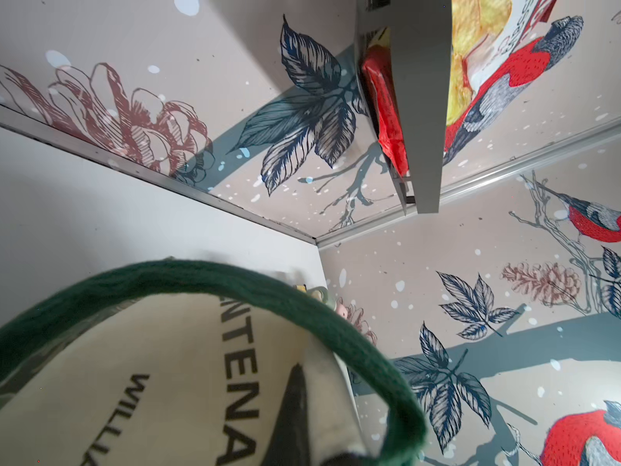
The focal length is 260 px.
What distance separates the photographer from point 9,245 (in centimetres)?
22.8

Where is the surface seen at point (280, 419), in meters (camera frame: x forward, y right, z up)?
(0.073, -0.008, -0.048)

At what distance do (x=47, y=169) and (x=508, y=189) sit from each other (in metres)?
1.026

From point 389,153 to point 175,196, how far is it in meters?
0.338

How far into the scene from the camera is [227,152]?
0.448 meters

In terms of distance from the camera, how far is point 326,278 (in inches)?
39.95

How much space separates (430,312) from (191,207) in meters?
0.754

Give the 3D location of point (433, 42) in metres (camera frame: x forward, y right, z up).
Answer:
(0.160, 0.076, 0.110)

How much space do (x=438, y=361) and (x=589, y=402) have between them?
0.329 meters

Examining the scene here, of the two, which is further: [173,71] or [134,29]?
[173,71]

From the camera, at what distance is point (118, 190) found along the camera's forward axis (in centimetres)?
33.8

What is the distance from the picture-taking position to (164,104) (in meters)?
0.333

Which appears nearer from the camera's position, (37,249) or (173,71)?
(37,249)

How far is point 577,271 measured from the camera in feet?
2.303

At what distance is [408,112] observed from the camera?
0.209 metres

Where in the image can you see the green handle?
(217, 274)

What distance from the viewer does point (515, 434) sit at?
27.68 inches
